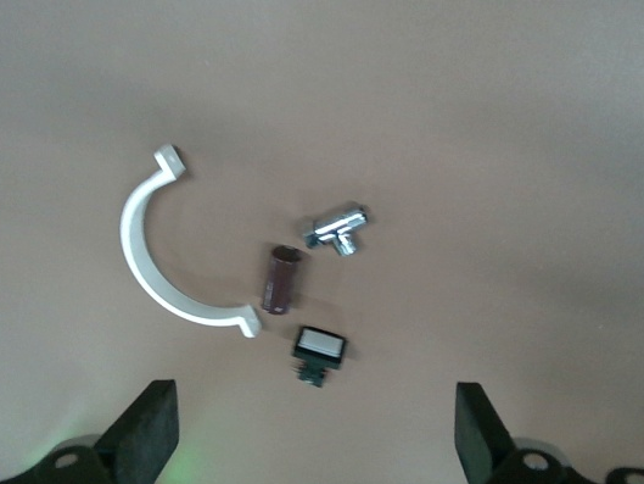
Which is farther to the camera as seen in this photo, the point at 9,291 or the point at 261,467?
the point at 261,467

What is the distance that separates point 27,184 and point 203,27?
250mm

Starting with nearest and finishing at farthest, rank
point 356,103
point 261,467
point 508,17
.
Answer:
point 508,17
point 356,103
point 261,467

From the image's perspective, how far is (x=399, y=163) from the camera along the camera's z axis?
401mm

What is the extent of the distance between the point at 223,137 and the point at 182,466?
433 mm

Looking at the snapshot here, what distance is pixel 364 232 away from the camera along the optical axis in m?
0.433

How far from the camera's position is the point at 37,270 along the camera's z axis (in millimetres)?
525

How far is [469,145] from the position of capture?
1.257 ft

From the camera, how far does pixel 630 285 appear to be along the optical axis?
405 millimetres

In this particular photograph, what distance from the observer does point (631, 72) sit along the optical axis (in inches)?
13.30

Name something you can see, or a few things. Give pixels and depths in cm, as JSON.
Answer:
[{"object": "white curved bracket", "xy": [139, 254], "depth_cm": 47.7}]

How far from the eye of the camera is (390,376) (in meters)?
0.494

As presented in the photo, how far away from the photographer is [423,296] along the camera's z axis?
449mm

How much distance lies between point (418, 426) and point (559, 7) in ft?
1.383

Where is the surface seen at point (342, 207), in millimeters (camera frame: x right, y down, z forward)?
(19, -31, 427)

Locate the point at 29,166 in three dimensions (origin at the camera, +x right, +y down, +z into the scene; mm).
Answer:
(-286, -74, 473)

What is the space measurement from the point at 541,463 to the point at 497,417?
22 mm

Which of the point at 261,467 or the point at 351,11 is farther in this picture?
the point at 261,467
